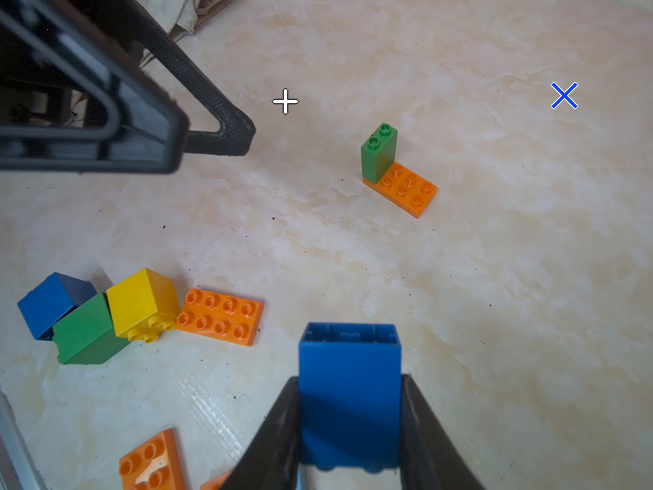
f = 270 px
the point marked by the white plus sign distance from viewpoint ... 323 mm
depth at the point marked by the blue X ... 273 mm
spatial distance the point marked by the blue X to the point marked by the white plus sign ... 309 mm
